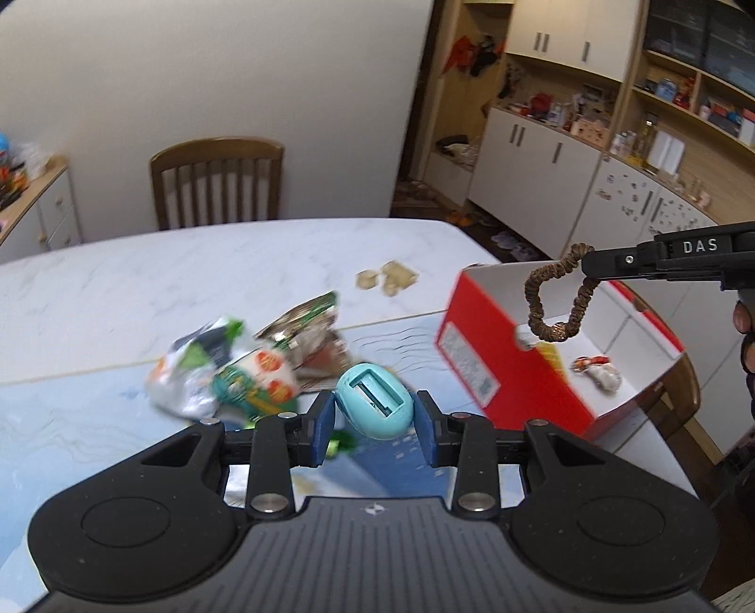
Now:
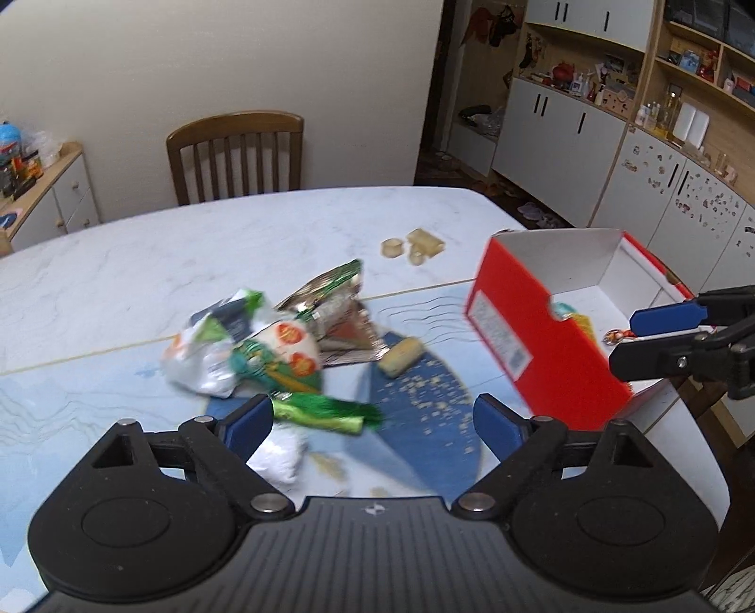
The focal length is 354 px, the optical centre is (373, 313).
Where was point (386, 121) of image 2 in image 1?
[364, 151]
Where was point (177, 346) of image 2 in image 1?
[161, 370]
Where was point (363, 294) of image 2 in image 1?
[338, 324]
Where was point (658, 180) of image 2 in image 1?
[631, 208]
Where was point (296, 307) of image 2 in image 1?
[274, 336]
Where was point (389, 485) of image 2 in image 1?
hidden
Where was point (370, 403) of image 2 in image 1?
[344, 429]
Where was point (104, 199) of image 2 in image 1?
[86, 217]
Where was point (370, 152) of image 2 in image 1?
[347, 181]
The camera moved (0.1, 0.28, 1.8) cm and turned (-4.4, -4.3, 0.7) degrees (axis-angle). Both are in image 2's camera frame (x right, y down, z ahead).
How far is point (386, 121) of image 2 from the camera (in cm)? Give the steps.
In image 1: (364, 151)
Lens distortion: too large to triangulate
Estimated depth ≈ 120.9 cm
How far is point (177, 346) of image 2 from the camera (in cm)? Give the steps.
In image 1: (161, 370)
Lens distortion: too large to triangulate
Estimated depth ≈ 26.5 cm
